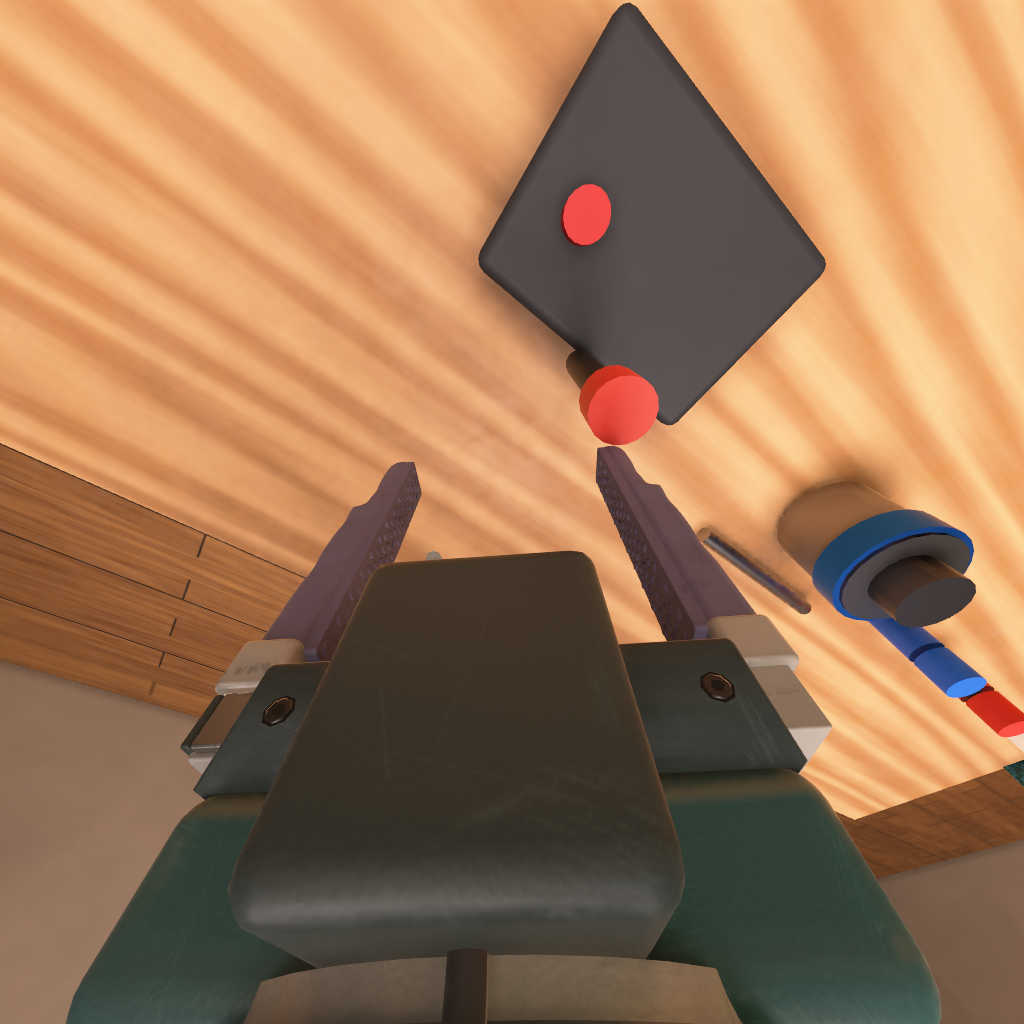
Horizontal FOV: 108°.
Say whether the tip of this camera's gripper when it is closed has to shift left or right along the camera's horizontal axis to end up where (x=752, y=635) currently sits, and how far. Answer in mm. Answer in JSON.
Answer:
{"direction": "right", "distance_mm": 50}

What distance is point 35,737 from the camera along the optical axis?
1.543m

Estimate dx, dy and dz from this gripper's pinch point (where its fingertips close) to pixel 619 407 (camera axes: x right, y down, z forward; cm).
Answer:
(4.8, -2.5, -1.2)

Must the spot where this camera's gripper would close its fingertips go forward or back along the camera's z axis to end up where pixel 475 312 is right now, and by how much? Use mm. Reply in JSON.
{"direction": "forward", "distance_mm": 102}

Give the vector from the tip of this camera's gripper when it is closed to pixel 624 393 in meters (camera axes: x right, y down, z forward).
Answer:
(0.049, -0.030, -0.015)

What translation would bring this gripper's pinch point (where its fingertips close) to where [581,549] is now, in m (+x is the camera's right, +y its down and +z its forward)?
(0.075, 0.058, 0.219)

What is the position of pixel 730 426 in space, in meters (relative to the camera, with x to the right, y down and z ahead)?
(0.189, -0.074, 0.317)

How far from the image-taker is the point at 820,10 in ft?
0.644

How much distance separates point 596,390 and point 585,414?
0.013 metres

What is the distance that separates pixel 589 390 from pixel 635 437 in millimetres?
29

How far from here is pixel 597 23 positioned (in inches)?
7.79

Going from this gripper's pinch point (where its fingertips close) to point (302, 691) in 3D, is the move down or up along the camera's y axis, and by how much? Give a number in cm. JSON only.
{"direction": "down", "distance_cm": 4.8}

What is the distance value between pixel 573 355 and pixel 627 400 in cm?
10.3

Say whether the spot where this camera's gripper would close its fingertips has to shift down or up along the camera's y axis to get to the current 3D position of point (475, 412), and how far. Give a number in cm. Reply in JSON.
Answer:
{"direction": "up", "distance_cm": 6.5}

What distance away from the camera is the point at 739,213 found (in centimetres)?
20.9

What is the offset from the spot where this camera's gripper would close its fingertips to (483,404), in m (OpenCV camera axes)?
(-0.021, -0.071, 0.137)

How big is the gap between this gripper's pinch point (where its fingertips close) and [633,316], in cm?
15.1

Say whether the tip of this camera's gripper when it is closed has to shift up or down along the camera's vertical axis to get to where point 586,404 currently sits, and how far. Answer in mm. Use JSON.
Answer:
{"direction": "up", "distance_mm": 28}

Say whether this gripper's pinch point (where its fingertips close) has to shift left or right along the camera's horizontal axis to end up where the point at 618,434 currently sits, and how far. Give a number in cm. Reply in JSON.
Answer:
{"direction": "right", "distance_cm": 4.9}

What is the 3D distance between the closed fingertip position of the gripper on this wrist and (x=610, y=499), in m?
0.050
